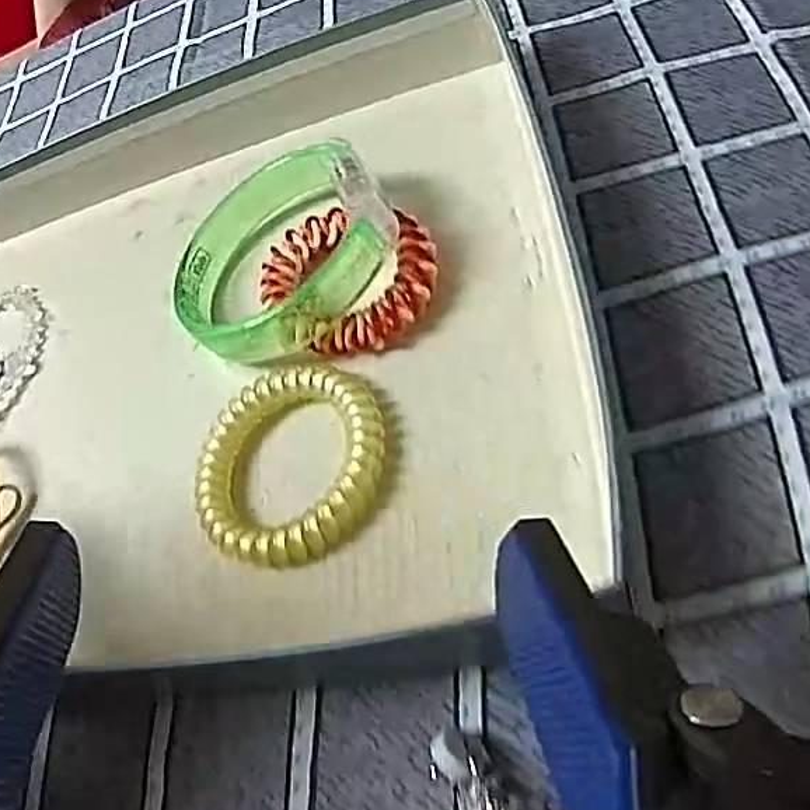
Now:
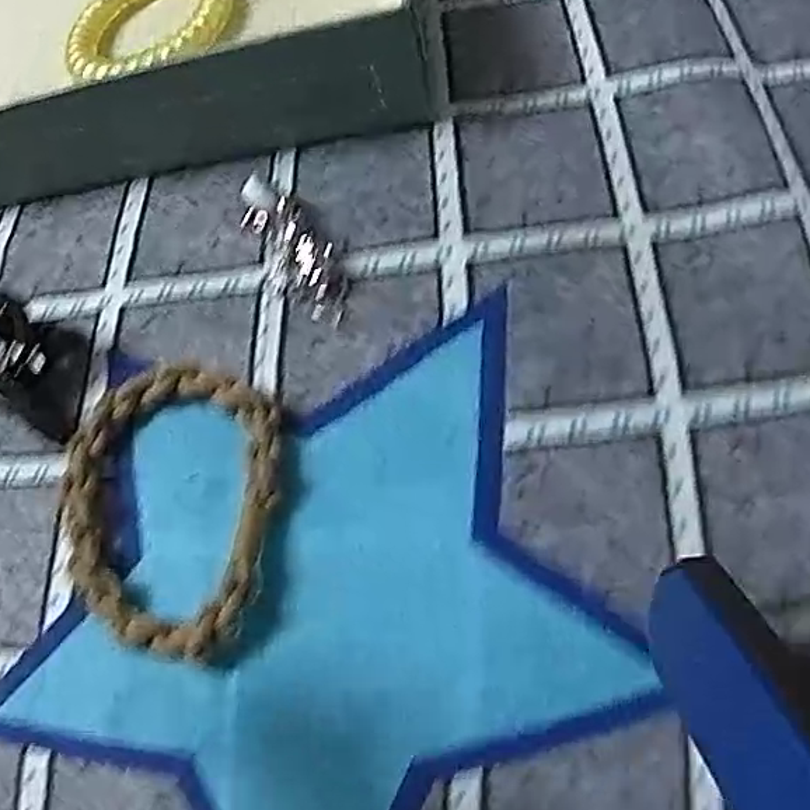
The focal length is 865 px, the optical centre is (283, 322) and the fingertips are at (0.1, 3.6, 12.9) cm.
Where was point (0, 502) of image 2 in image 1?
out of view
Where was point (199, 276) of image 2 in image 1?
out of view
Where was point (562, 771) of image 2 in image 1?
out of view
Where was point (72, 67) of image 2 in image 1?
[209, 530]
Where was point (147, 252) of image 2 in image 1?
[328, 793]
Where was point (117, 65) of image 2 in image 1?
[261, 536]
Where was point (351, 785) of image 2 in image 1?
out of view
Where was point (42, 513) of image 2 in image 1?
out of view
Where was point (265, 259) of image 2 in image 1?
out of view
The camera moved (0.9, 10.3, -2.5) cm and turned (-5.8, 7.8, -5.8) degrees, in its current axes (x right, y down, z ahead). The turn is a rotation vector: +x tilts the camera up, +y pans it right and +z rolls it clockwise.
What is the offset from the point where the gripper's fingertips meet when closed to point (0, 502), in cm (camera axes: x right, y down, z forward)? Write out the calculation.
Match in image 1: out of view, so can't triangulate
Depth ~ 17.9 cm
Right of the camera ~ -6.2 cm
Down from the camera ~ 3.9 cm
Offset = (right, down, depth) - fingertips = (-6.2, 3.9, 17.9) - (0.1, 3.6, 12.9) = (-6.3, 0.3, 5.0) cm
Between the fingers? no
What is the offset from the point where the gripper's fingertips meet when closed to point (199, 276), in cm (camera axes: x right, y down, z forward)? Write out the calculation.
Match in image 1: out of view, so can't triangulate
Depth ~ 19.7 cm
Right of the camera = (x - centre x) * depth / focal length = (199 - 283) * 19.7 / 865 = -1.9 cm
Down from the camera = (y - centre y) * depth / focal length = (276 - 322) * 19.7 / 865 = -1.0 cm
Offset = (right, down, depth) - fingertips = (-1.9, -1.0, 19.7) - (0.1, 3.6, 12.9) = (-2.0, -4.6, 6.8) cm
Between the fingers? no
